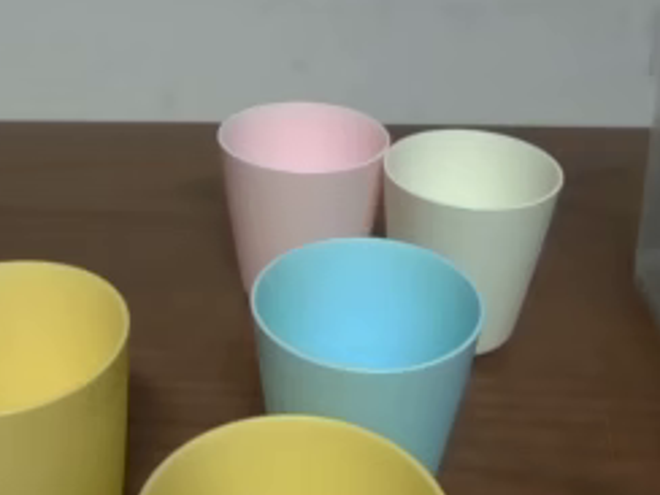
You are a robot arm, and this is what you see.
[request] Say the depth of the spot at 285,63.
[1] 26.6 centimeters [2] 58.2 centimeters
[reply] 2
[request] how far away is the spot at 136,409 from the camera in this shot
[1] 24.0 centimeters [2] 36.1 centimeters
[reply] 2
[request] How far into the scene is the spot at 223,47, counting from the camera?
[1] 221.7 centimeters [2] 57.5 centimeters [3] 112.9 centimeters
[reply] 2
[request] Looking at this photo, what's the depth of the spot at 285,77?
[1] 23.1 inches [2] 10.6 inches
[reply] 1
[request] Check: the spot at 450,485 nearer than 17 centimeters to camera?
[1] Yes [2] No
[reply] 2
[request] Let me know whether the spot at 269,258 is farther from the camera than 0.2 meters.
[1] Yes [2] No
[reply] 1
